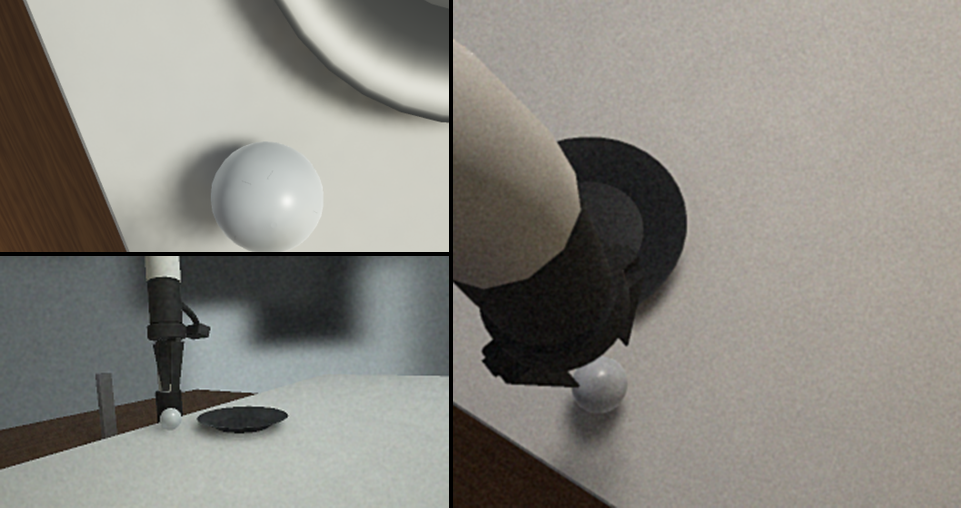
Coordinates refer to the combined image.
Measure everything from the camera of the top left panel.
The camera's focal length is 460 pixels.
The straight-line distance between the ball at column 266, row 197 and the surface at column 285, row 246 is 2.2 centimetres.
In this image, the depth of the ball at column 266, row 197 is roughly 15.5 centimetres.
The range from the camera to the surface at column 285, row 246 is 16.3 centimetres.
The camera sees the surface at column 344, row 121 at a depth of 19.1 centimetres.
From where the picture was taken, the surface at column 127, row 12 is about 17.4 centimetres away.
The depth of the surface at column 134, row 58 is 18.0 centimetres.
